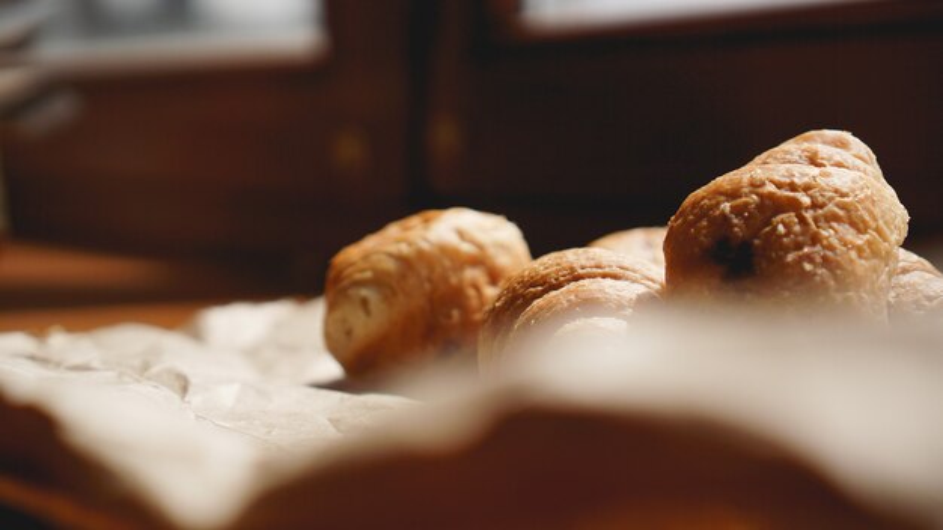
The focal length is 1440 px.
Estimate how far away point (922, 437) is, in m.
0.285
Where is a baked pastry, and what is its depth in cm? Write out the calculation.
Pixel: (791, 231)
Edges: (665, 252), (906, 213)
Apparent size = √((906 − 665)² + (252 − 213)²) = 244 px
Actual size ≈ 7.0 cm
Distance = focal length × actual size ÷ apparent size = 1440 × 7.0 ÷ 244 = 41.3 cm
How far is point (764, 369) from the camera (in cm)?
29.1
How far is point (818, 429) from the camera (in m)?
0.282
